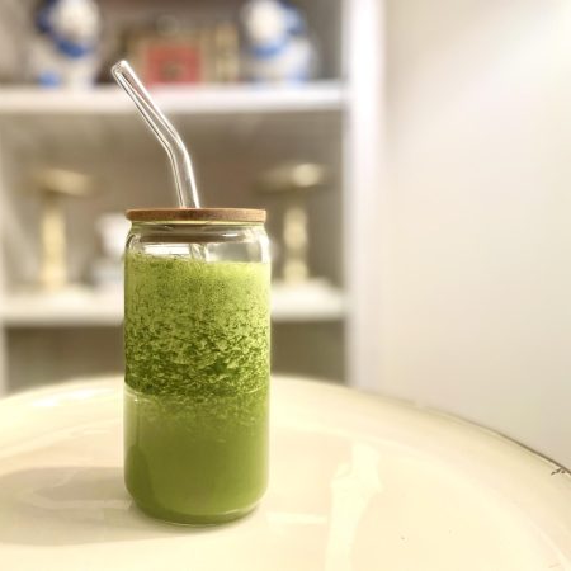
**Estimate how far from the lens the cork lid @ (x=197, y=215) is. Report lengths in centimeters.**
Estimated at 42.9 centimeters.

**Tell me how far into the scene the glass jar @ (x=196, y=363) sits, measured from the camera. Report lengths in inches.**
It's 17.3 inches away.

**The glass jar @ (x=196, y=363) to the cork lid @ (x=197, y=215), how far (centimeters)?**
approx 6.8 centimeters

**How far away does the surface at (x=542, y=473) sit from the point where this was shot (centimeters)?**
Roughly 46.6 centimeters from the viewpoint.

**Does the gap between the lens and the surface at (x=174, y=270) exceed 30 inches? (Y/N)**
N.

